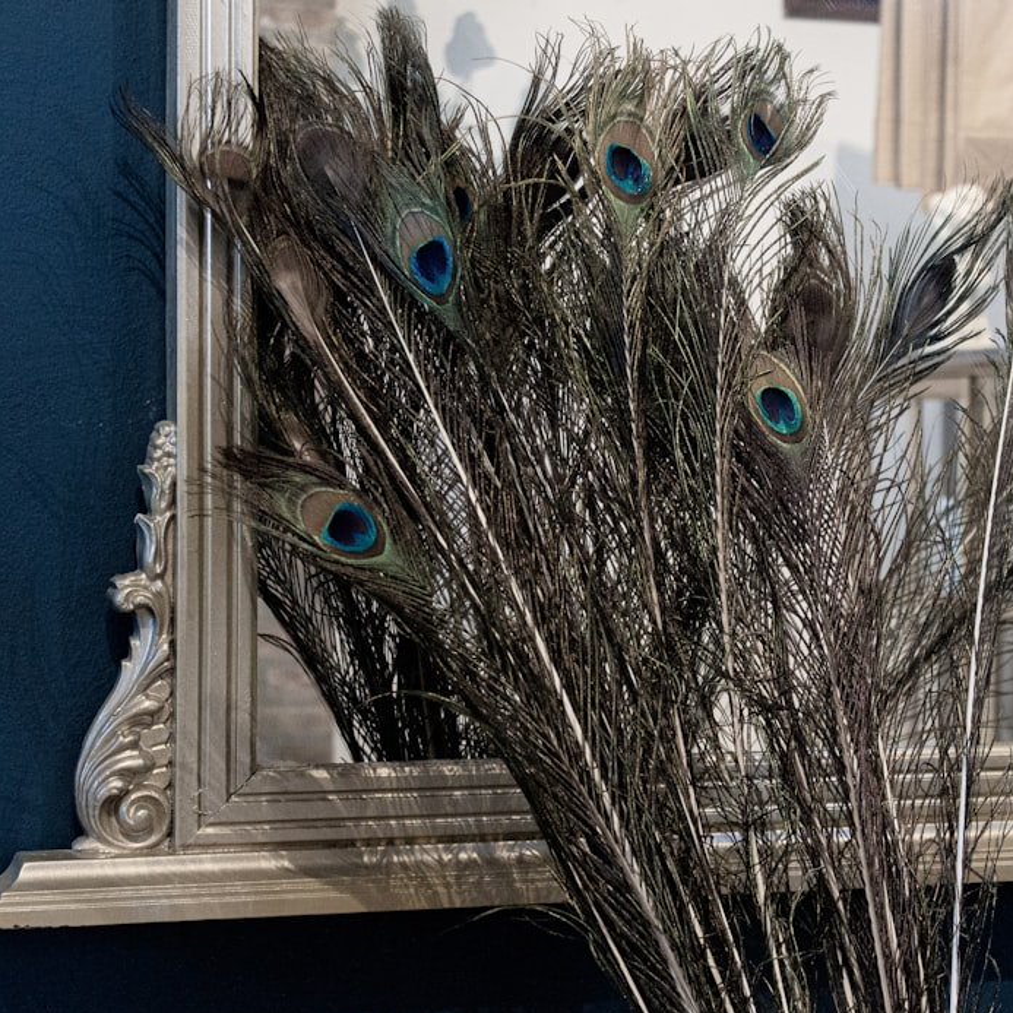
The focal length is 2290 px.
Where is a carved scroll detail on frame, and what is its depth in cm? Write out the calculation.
Location: (139, 684)
Edges: (119, 851), (168, 421)
Apparent size = sqrt((168 - 119)**2 + (851 - 421)**2) = 433 px
Actual size ~ 25.6 cm
Distance from the camera = focal length * actual size / apparent size = 2290 * 25.6 / 433 = 135.4 cm
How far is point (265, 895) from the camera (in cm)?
135.9
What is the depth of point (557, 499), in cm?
125.2
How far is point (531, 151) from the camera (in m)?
1.344
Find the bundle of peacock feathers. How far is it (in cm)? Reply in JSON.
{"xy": [671, 493], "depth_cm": 125.5}
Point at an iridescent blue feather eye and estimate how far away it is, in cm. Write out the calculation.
Location: (427, 255)
Edges: (414, 211), (442, 301)
Apparent size = sqrt((442 - 414)**2 + (301 - 211)**2) = 94 px
Actual size ~ 5.2 cm
Distance from the camera = focal length * actual size / apparent size = 2290 * 5.2 / 94 = 126.7 cm
